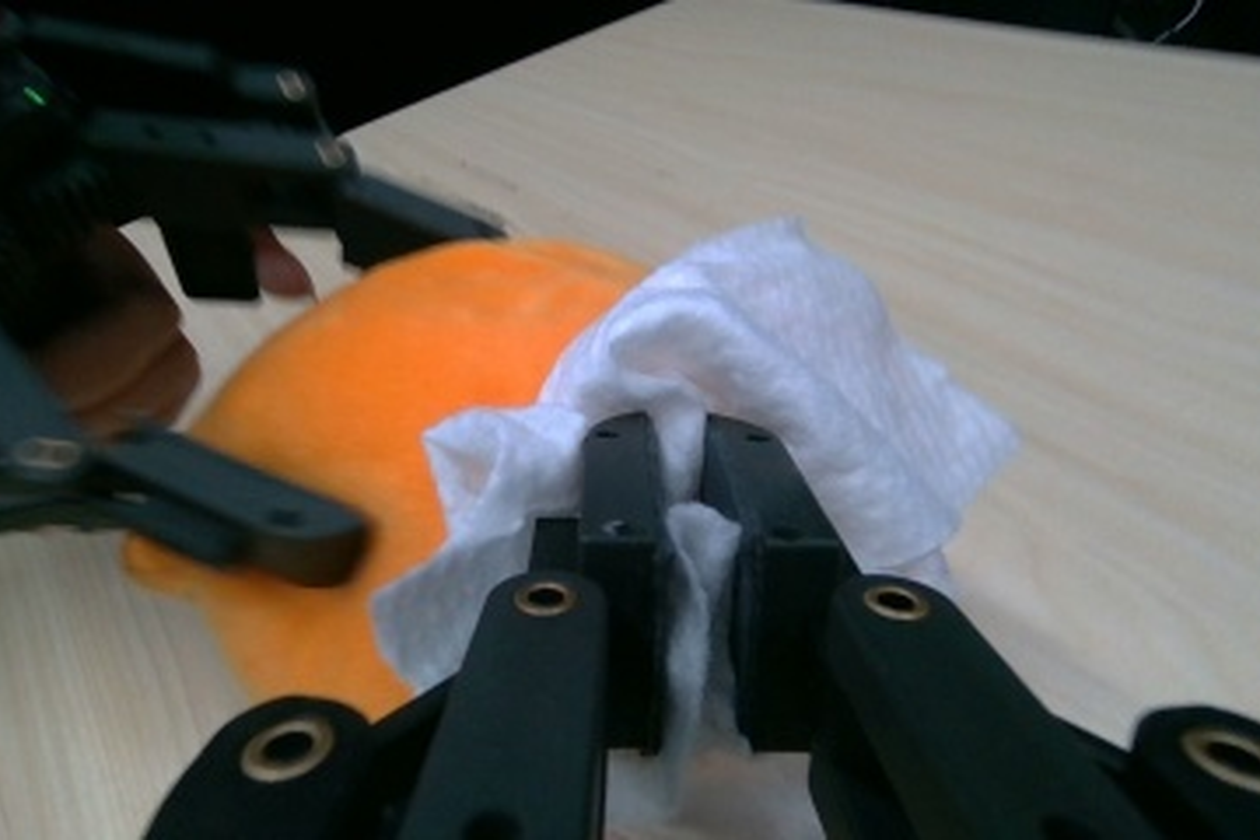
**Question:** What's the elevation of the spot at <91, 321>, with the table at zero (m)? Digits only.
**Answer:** 0.091

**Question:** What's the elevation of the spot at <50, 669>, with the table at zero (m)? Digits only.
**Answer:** 0.000

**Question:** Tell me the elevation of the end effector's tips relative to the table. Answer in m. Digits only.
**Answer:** 0.093

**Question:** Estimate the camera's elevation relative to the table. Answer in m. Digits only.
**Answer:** 0.174

